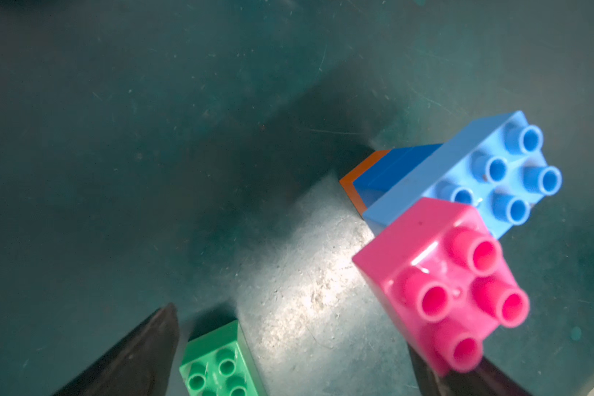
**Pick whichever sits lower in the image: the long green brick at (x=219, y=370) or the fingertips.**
the long green brick at (x=219, y=370)

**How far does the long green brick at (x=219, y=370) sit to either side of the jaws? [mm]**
left 39 millimetres

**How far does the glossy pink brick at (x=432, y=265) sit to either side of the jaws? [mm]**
right 34 millimetres

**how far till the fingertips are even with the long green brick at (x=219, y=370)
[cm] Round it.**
1 centimetre

